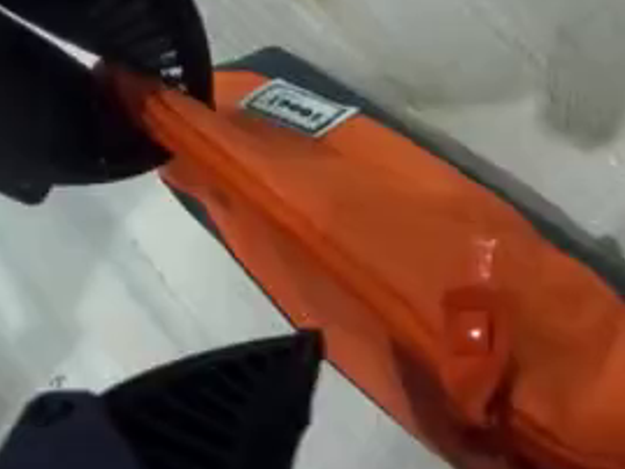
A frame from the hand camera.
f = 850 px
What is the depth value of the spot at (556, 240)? around 0.273 m
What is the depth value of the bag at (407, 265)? around 0.222 m
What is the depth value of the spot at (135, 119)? around 0.269 m
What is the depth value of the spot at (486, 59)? around 0.303 m
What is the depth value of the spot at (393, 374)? around 0.239 m
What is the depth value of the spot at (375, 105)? around 0.330 m
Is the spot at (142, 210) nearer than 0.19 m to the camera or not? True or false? false
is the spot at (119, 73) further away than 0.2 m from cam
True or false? true
